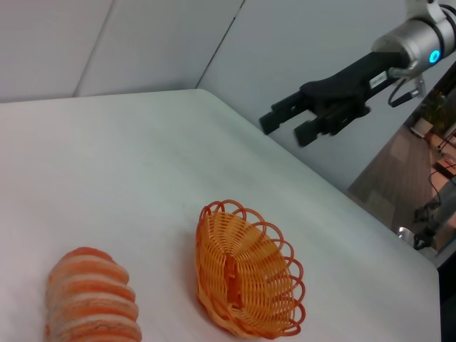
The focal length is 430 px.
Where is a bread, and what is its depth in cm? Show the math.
Location: (89, 300)
Opposite edges: (45, 294), (135, 294)
Size in the image = 135 − 45 = 90 px
Real size ≈ 6.5 cm
Depth = focal length × real size / size in the image = 430 × 6.5 / 90 = 31.1 cm
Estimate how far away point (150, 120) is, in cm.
70.9
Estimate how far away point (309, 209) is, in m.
0.752
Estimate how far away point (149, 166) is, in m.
0.592
